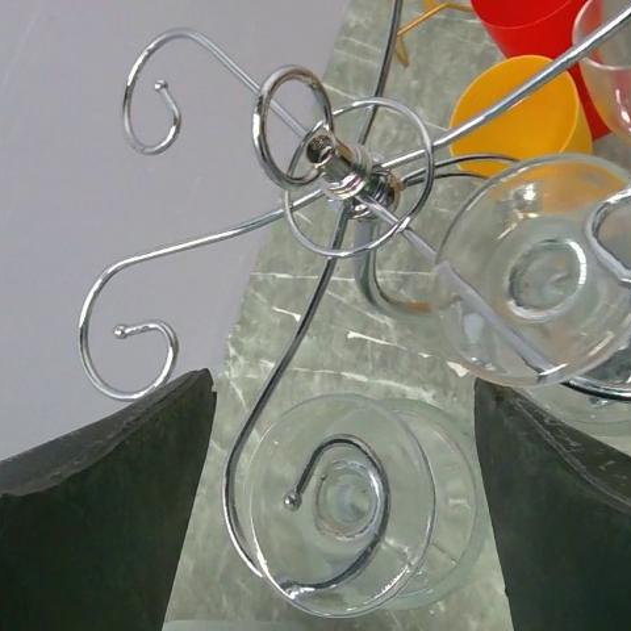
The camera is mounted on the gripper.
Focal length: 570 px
how far do the fingers have to go forward to get to the yellow cup at (x=540, y=128) 27.2 cm
do i go right to grab the yellow cup at (x=540, y=128)? Write 1 for yes and 0 for no. 1
